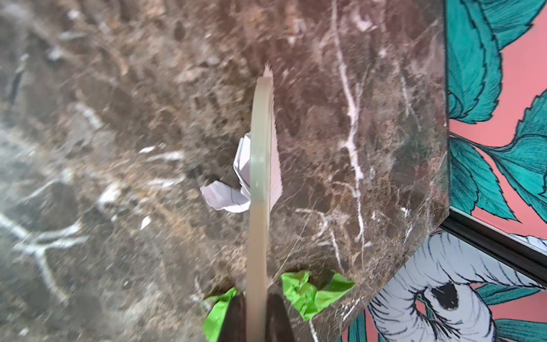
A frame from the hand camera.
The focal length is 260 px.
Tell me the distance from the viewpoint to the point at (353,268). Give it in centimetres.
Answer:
Around 35.7 cm
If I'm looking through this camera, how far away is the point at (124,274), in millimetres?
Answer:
Around 180 mm
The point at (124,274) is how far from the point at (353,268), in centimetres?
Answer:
Around 28.0 cm
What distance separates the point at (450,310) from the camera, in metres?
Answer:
Around 0.445 m
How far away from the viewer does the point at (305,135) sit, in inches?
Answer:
Around 8.9 in
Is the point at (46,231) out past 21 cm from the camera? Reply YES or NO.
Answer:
NO
